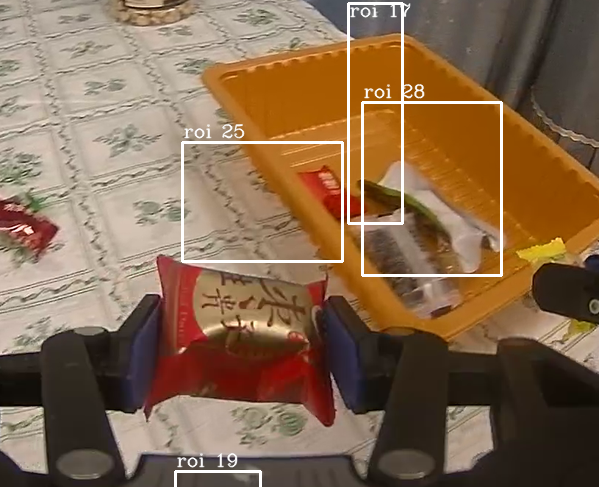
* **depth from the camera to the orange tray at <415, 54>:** 0.470 meters
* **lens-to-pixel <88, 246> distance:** 0.351 meters
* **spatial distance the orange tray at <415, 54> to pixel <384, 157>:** 0.103 meters
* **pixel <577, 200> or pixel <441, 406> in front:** pixel <441, 406>
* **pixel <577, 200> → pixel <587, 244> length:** 0.066 meters
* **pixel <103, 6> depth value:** 0.603 meters
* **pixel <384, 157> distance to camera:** 0.457 meters
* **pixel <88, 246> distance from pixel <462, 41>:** 1.220 meters
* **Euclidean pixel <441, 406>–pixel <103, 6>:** 0.665 meters
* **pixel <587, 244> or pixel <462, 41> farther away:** pixel <462, 41>
